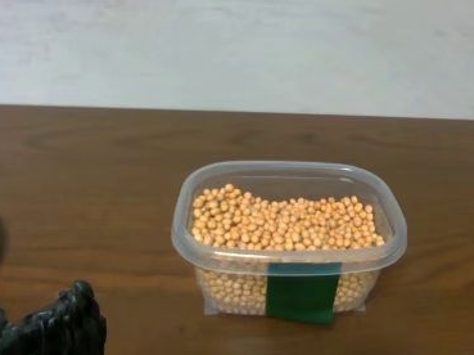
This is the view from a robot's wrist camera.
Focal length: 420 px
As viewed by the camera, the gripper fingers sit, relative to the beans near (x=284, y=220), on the right.
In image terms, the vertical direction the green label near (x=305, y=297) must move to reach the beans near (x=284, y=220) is up.
